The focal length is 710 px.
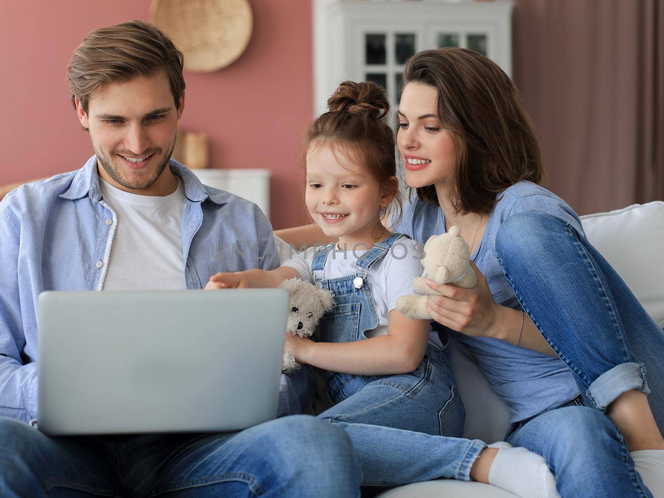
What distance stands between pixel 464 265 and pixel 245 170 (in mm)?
3290

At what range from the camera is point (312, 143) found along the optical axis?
1531 millimetres

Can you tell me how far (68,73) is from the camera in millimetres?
1517

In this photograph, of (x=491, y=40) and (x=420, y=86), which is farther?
(x=491, y=40)

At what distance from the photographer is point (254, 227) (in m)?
1.63

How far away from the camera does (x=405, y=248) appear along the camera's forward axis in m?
1.48

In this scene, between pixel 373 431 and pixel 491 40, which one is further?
pixel 491 40

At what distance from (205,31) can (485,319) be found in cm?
358

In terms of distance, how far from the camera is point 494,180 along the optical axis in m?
1.52

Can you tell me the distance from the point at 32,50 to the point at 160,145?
320cm

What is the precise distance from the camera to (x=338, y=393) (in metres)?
1.48

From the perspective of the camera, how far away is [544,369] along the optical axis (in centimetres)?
141

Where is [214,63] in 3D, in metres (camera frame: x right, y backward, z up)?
(-0.73, -4.37, 1.15)

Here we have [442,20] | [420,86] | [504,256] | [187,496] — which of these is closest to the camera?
[187,496]

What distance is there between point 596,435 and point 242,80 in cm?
374

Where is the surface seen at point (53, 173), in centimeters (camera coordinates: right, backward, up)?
(-170, -429, 46)

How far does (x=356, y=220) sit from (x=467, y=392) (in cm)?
46

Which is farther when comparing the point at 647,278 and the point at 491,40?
the point at 491,40

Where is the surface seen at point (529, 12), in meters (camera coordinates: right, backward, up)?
(1.27, -4.57, 1.52)

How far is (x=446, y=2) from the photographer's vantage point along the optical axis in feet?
13.9

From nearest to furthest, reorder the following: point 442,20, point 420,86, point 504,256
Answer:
1. point 504,256
2. point 420,86
3. point 442,20

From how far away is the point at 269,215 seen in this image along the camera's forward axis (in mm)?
4535

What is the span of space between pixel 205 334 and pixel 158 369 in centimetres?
8
